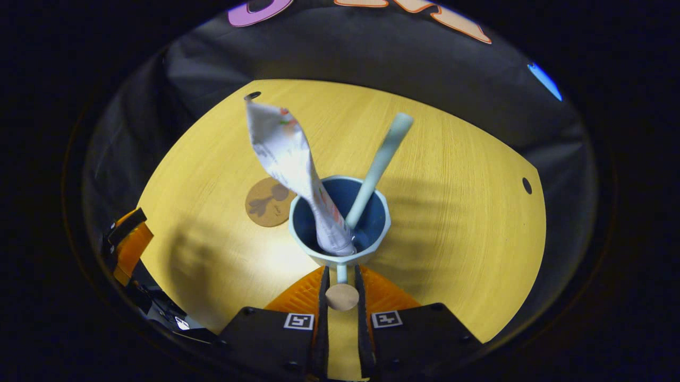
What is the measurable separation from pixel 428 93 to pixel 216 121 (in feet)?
1.826

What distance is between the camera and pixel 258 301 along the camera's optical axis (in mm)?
167

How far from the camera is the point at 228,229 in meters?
0.210

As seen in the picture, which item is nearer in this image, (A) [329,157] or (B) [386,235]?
(B) [386,235]

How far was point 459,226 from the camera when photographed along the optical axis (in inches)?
7.94

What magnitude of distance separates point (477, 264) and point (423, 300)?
104mm

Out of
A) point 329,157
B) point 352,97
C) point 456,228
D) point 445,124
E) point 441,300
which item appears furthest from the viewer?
point 352,97

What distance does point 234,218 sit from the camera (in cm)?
21.8

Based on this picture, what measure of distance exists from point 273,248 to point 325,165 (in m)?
0.153

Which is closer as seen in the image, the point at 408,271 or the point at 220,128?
the point at 408,271

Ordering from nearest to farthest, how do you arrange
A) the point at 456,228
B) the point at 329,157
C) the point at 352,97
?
the point at 456,228
the point at 329,157
the point at 352,97

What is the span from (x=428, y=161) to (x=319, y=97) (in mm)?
293

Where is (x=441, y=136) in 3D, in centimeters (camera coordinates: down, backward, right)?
(-13.7, -28.3, 20.4)

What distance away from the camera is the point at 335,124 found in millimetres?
293

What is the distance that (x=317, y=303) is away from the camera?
0.078m

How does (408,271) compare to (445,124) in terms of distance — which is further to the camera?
(445,124)

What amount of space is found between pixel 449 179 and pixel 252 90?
23.35 inches

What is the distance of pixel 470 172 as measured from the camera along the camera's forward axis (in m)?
0.244

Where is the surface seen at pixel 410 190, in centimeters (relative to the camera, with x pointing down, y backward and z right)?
(-0.8, -23.1, 10.0)

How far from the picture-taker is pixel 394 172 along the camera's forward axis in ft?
0.806

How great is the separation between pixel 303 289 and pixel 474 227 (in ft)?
0.833

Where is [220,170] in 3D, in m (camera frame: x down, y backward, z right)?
(-0.053, -0.255, -0.221)

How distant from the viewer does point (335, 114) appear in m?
0.308
